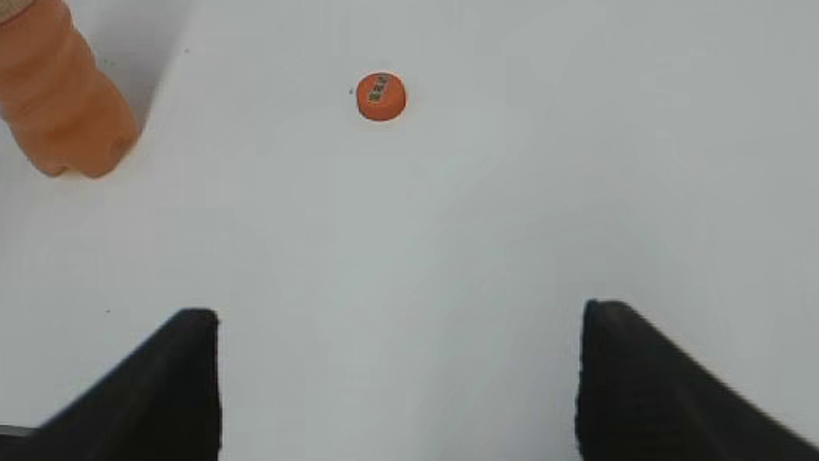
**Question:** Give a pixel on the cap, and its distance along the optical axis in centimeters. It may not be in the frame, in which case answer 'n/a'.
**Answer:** (378, 94), 44.5 cm

